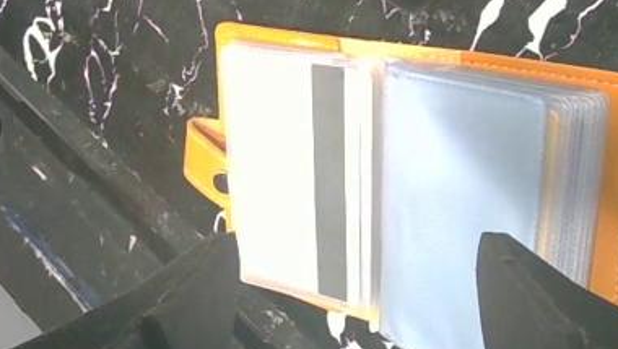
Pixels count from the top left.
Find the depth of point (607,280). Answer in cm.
19.1 cm

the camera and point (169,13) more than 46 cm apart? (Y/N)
N

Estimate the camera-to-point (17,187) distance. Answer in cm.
40.8 cm

